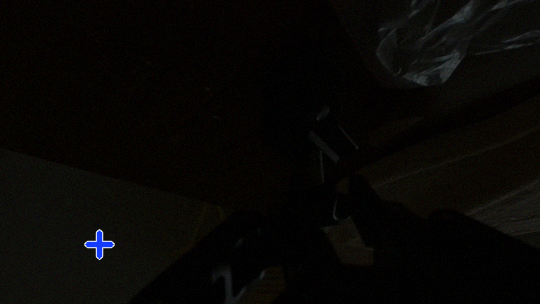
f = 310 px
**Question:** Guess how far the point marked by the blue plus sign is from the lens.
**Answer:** approximately 129.1 centimetres

